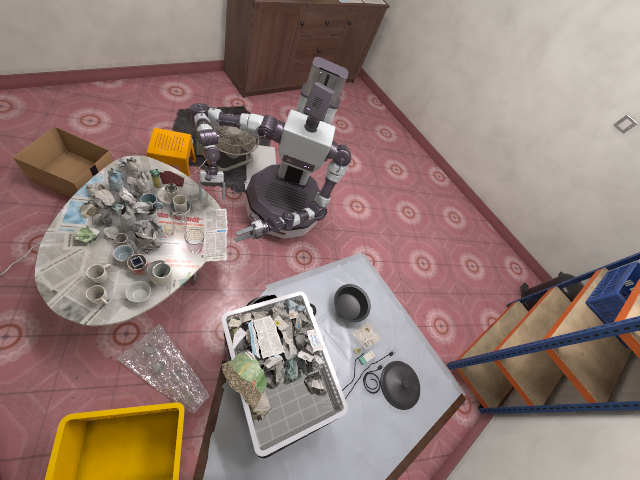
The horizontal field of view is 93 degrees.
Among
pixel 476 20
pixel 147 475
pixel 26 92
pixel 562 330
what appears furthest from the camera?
pixel 476 20

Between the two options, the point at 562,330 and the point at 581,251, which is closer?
the point at 562,330

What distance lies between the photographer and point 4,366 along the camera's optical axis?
1.388 meters

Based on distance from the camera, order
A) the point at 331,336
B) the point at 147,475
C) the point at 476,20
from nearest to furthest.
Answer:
the point at 147,475, the point at 331,336, the point at 476,20

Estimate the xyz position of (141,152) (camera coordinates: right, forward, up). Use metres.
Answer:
(-1.269, 2.163, 0.622)

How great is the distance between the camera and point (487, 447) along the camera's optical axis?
1.657m

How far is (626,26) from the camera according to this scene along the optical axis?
72.70 inches

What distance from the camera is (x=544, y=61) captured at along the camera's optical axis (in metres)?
2.207

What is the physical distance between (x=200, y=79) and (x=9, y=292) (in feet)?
6.994

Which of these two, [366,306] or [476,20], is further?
[476,20]

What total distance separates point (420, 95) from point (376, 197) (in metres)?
1.256

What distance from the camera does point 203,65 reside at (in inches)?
107.21

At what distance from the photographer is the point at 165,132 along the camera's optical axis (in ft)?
6.465

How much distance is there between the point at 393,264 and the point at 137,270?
170.6cm

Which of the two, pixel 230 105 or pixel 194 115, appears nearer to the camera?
pixel 194 115

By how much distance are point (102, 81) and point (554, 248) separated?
3932 millimetres

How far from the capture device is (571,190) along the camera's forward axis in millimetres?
2361

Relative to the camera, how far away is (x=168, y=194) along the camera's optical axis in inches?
64.74

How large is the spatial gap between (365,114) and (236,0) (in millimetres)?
1531

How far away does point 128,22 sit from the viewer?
85.19 inches

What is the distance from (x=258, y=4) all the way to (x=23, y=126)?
1768mm

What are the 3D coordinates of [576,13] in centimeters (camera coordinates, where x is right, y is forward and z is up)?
(167.9, 199.2, 148.3)

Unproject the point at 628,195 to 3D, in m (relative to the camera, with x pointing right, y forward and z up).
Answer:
(2.145, 2.115, 0.309)
